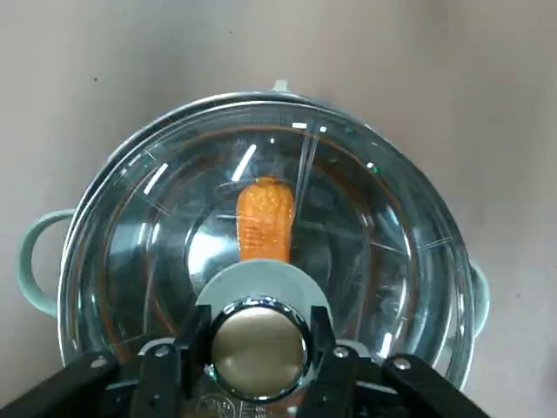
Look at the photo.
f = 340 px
Can you estimate how far the spot at pixel (66, 266) is from the orange corn @ (265, 222), in cm? Round it. Format: JSON
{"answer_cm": 12}
Now find how far the spot at pixel (425, 316) is from the spot at pixel (465, 199). In cm, please. Round it. Format: JSON
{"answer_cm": 20}
Distance between the spot at pixel (240, 204) and the spot at pixel (386, 85) please
In cm, please. Round it. Format: JSON
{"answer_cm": 21}
Estimate the true distance between the spot at pixel (369, 99) and the spot at pixel (473, 72). In cm, please. Round it. Format: JSON
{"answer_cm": 11}
Find the distance between the orange corn @ (265, 222) and the camera. In cm, please. Round it. Format: JSON
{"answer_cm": 24}
camera to the spot at pixel (240, 204) longer than camera to the spot at pixel (473, 72)? Format: JSON
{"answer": false}
Range to the spot at pixel (369, 99), in cm? Round it. Format: JSON
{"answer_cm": 34}
